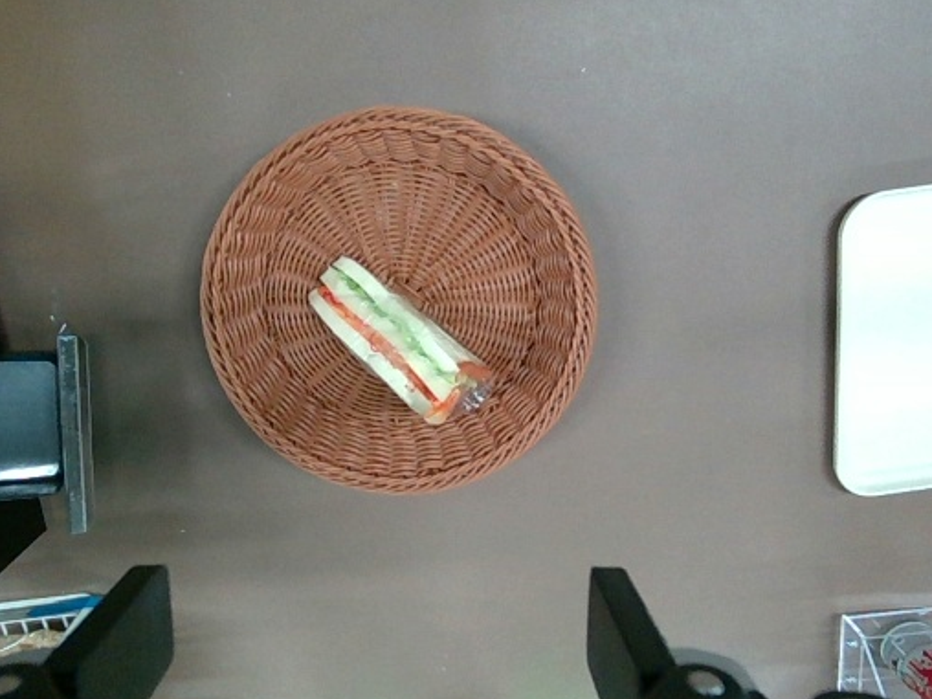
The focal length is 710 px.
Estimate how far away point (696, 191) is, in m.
0.556
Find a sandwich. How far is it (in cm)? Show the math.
Pixel: (397, 338)
Edges: (374, 372), (421, 315)
Size in the image = √((421 - 374)² + (372 - 315)²) = 74 px
Physical size ≈ 5.1 cm
Depth = focal length · physical size / size in the image = 710 · 5.1 / 74 = 48.9 cm
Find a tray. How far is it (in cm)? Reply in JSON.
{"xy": [931, 332], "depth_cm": 58.4}
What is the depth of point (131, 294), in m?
0.579
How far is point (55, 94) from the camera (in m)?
0.534
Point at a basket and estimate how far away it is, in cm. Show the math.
Pixel: (277, 195)
Edges: (200, 300), (595, 300)
Size in the image = 595 - 200 = 395 px
Physical size ≈ 29.0 cm
Depth = focal length · physical size / size in the image = 710 · 29.0 / 395 = 52.1 cm
